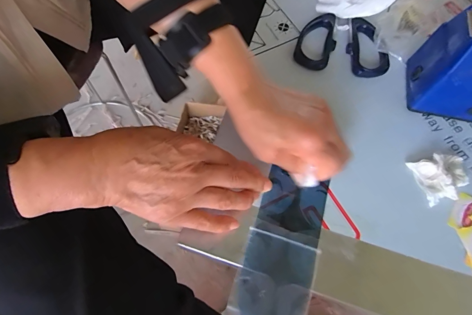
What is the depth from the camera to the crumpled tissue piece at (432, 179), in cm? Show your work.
Edge pixels: (414, 178), (463, 161)
Actual size across the line of sight ≈ 5.1 cm
Size in pixels = √((463 - 414)² + (178 - 161)²) = 52 px
Focal length ≈ 310 px
Depth = focal length × actual size / size in pixels = 310 × 5.1 / 52 = 30.4 cm
